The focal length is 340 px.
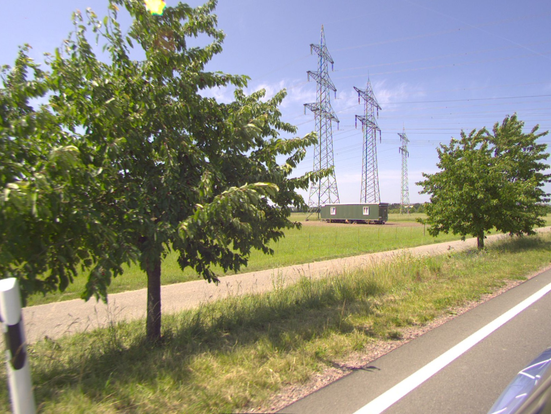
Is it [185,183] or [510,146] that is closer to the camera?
[185,183]

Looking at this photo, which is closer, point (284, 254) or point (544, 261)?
point (544, 261)

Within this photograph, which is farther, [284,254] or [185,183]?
[284,254]

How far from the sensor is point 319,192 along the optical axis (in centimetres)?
7941

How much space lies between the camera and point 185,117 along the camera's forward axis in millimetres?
4483

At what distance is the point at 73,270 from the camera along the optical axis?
12555mm

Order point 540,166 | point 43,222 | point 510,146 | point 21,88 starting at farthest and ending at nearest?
1. point 540,166
2. point 510,146
3. point 21,88
4. point 43,222

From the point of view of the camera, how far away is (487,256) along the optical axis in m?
12.1

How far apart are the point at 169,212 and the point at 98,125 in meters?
1.44

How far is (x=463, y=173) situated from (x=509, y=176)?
189 cm

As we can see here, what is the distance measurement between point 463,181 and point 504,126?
281 centimetres

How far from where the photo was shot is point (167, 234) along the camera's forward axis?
3634 millimetres

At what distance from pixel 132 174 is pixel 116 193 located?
0.56 metres

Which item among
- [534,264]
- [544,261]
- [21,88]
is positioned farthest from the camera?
[544,261]

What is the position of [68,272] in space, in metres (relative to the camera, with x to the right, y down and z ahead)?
(-7.74, 2.36, 12.37)

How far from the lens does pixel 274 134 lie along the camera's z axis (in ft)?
19.4

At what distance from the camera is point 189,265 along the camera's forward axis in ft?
48.3

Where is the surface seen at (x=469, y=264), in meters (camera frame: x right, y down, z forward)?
(5.50, 1.57, 10.10)

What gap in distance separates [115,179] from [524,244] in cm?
1584

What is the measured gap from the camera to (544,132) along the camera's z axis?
49.6ft

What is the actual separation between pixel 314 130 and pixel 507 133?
46.1ft

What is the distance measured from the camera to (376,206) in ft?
187

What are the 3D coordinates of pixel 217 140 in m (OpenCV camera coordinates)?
(-0.87, -0.95, 5.03)
